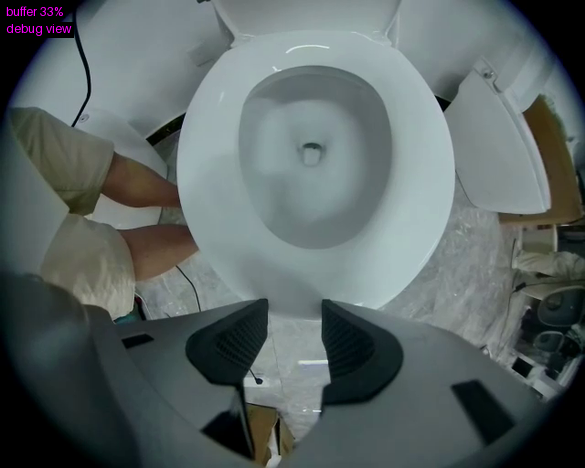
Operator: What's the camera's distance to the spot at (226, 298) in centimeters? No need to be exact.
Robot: I'd say 57 cm.
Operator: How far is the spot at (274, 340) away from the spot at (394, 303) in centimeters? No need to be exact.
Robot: Somewhere around 57 cm.
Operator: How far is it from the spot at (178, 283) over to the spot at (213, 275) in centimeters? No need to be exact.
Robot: Roughly 27 cm in a straight line.
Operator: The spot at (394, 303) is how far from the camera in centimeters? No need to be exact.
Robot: Somewhere near 49 cm.
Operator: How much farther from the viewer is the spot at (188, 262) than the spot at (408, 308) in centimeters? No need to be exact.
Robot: 12 cm behind.
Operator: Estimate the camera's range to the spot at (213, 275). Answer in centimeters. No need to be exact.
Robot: The depth is 59 cm.
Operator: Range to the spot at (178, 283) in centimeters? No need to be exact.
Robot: Somewhere near 61 cm.
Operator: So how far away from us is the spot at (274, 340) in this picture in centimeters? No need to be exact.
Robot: Looks like 55 cm.
